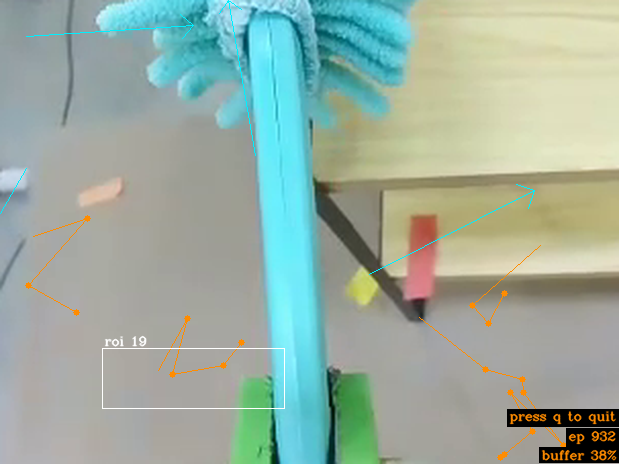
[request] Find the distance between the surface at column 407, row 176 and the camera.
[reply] 11.2 inches.
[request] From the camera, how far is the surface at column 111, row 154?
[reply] 29.0 inches.
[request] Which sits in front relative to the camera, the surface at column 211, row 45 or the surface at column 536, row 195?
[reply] The surface at column 211, row 45.
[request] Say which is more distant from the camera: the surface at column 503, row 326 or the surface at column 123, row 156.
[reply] The surface at column 123, row 156.
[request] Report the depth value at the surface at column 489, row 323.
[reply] 23.5 inches.
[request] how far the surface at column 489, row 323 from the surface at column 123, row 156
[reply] 15.5 inches.
